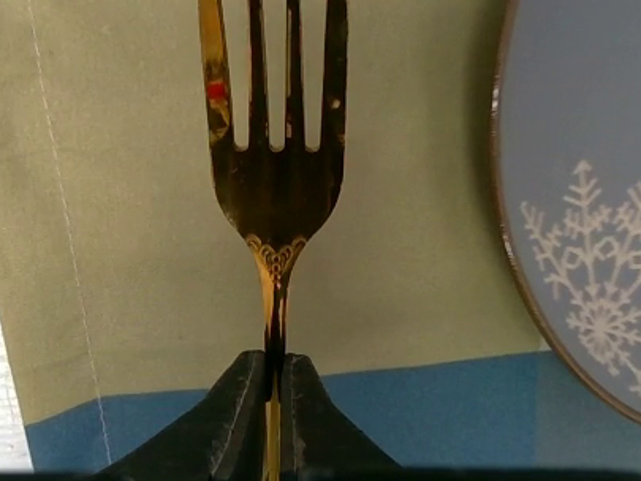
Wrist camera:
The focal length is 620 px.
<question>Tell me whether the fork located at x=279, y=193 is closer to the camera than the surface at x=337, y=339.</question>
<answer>Yes</answer>
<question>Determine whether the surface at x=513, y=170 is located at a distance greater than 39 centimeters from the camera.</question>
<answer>No</answer>
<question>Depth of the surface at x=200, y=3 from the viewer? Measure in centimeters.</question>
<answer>12.7</answer>
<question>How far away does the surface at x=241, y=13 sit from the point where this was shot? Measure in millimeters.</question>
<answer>147</answer>
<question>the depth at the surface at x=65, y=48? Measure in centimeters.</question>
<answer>14.9</answer>
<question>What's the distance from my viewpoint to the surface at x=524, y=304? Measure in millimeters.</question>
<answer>188</answer>
